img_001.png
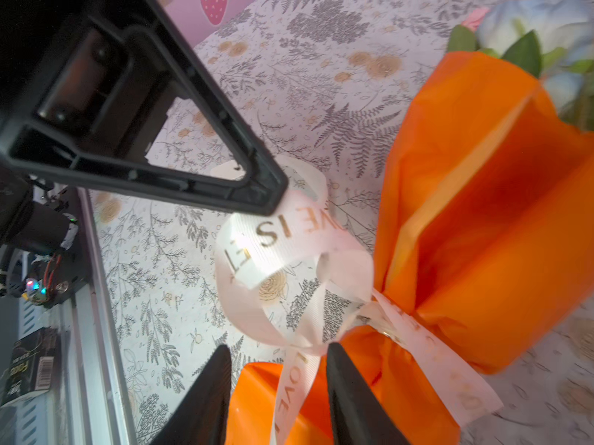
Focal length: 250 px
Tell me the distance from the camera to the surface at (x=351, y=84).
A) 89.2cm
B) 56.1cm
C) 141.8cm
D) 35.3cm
D) 35.3cm
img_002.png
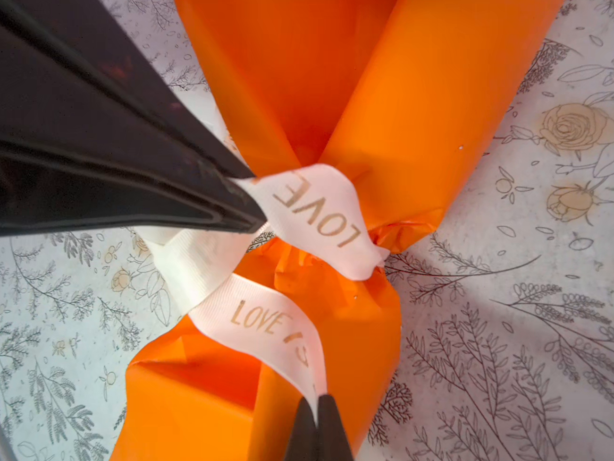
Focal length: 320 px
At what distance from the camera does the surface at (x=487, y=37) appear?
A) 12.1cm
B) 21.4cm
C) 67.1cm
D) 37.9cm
A) 12.1cm
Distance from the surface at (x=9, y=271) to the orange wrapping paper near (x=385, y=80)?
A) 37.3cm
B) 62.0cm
A) 37.3cm
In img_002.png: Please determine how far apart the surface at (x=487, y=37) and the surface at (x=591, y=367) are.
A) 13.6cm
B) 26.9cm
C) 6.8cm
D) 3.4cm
A) 13.6cm
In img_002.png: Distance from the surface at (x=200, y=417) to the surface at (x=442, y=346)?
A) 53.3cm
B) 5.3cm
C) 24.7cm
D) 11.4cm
D) 11.4cm
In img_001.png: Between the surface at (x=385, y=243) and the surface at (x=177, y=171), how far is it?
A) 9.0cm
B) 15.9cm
B) 15.9cm
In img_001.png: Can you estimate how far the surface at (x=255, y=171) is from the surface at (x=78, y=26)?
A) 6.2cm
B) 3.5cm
A) 6.2cm
